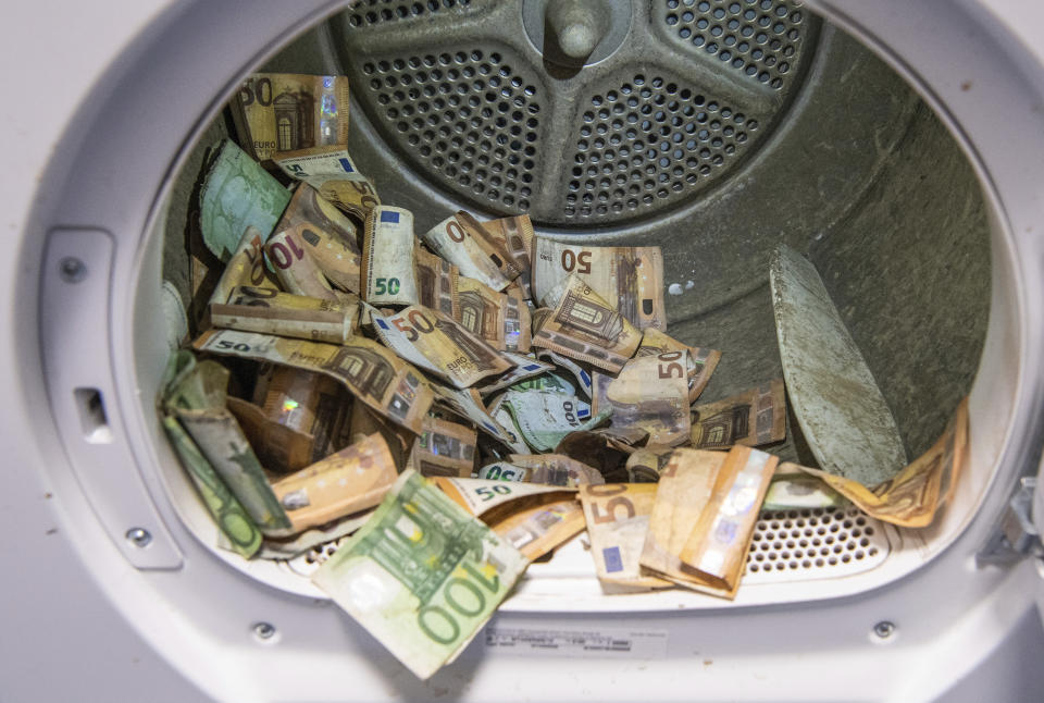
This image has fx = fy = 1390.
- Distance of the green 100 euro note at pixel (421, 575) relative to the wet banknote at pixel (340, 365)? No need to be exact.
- 14 centimetres
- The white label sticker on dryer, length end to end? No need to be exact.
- 9 centimetres
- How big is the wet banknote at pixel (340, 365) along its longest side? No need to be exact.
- 14 centimetres
